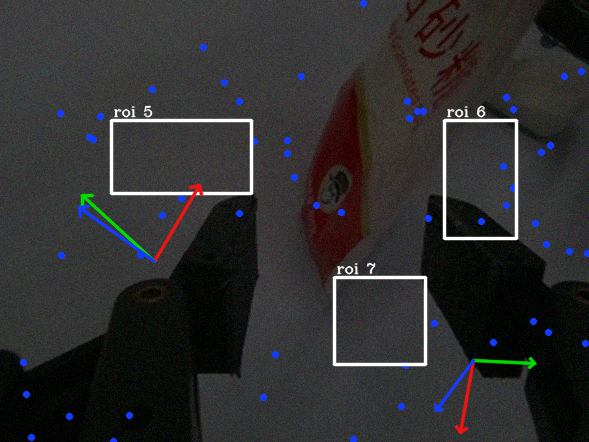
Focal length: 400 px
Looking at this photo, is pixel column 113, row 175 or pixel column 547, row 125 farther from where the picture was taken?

pixel column 547, row 125

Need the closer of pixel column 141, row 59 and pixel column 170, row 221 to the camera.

pixel column 170, row 221

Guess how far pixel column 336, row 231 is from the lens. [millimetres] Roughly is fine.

162mm

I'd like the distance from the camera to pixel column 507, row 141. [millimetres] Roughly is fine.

297mm

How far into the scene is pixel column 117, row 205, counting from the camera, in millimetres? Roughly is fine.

192mm

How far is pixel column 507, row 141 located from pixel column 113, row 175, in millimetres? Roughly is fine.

271mm

